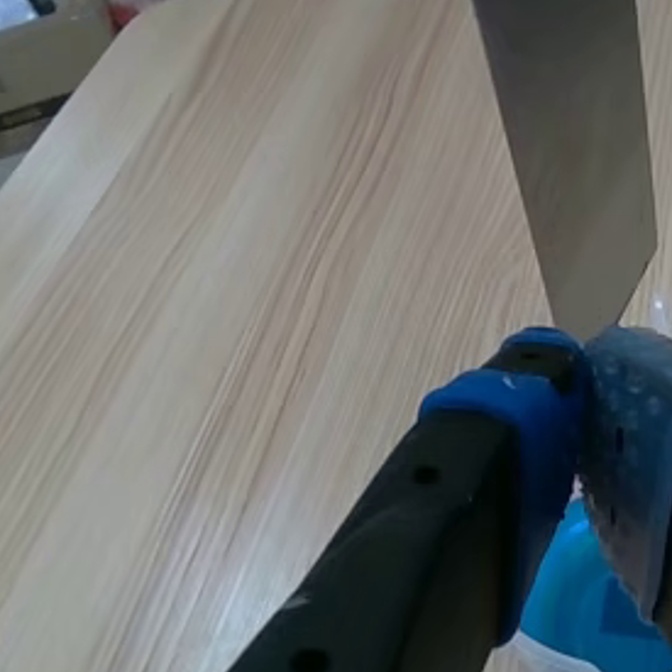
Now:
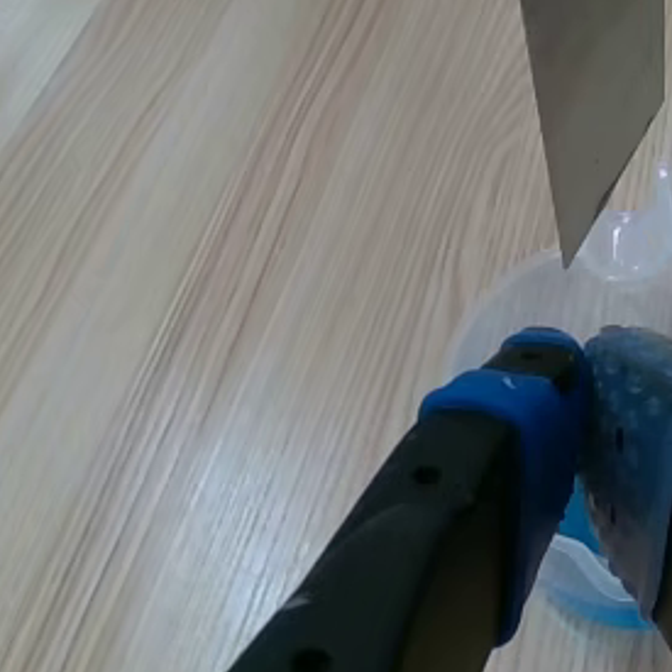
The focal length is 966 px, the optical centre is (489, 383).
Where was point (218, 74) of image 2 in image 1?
[241, 216]
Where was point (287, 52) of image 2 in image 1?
[305, 194]
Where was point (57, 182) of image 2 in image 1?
[89, 321]
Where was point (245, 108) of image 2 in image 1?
[267, 247]
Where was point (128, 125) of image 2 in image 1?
[156, 266]
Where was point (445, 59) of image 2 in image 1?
[455, 197]
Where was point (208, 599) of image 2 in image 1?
out of view
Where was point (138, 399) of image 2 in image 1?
[165, 529]
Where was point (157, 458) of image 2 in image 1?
[183, 586]
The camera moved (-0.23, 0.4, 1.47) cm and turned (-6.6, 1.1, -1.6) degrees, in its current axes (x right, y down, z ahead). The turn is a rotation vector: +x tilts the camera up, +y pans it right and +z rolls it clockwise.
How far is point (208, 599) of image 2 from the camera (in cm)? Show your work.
Same point in image 1: out of view, so can't triangulate
Depth by eye ≈ 31.5 cm
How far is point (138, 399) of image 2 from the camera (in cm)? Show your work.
Same point in image 1: (165, 529)
Lens distortion: small
With the camera's turn undone = (165, 529) rotated by (6.6, -1.1, 1.6) degrees = (145, 408)
Parallax in y = 408 − 399 = 9 px, too small to triangulate
Depth by eye ≈ 36.5 cm
